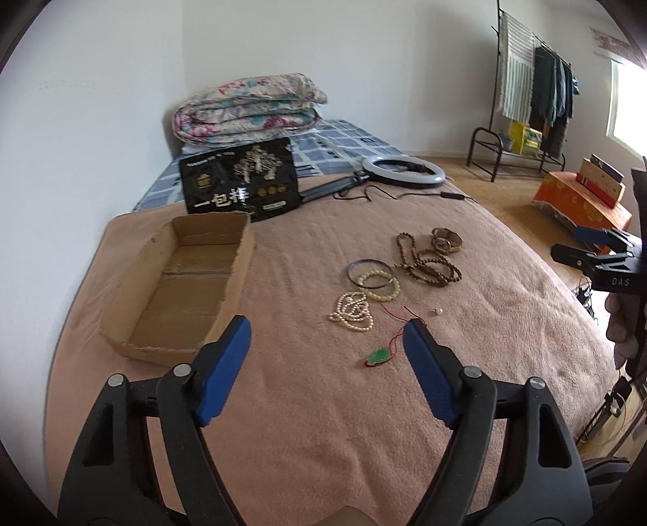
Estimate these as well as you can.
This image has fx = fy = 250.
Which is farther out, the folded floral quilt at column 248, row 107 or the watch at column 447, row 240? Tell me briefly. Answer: The farther one is the folded floral quilt.
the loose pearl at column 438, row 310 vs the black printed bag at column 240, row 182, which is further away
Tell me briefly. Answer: The black printed bag is deeper.
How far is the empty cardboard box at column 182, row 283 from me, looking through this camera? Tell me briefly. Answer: I'd estimate 34.5 cm.
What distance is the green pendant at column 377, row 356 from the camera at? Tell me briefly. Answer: Somewhere near 26.3 cm.
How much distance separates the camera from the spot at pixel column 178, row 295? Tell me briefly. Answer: About 32.5 cm.
